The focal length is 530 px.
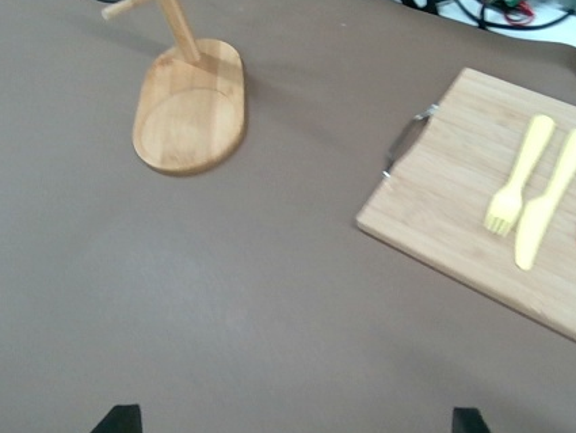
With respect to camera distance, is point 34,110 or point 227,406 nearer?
point 227,406

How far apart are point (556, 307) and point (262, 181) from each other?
326 mm

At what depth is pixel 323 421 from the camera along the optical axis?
443mm

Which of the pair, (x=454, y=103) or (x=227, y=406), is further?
(x=454, y=103)

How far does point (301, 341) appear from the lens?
0.485 m

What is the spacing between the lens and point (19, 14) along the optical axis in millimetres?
859

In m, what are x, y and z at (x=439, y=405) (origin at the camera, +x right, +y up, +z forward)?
(0.129, -0.160, 0.429)

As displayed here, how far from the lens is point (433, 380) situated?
1.448 ft

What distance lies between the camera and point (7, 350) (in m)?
0.543

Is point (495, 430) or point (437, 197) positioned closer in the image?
point (495, 430)

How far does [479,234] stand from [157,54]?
50.0cm

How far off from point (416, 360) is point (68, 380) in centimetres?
33.0

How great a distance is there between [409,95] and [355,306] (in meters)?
0.271

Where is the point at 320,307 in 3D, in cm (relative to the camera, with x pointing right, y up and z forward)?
(3.2, -8.7, 49.9)

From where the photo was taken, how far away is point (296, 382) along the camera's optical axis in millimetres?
466

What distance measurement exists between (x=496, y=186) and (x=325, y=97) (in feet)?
0.779

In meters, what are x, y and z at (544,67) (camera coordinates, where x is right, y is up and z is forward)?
(0.299, 0.174, 0.595)

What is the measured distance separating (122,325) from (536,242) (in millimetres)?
407

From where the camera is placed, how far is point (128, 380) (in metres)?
0.500

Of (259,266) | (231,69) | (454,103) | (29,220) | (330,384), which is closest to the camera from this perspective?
(330,384)

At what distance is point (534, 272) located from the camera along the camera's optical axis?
457mm

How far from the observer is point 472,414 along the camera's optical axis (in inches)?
5.41

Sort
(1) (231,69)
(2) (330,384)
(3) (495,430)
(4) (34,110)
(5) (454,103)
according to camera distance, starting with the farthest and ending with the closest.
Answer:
(4) (34,110), (1) (231,69), (5) (454,103), (2) (330,384), (3) (495,430)
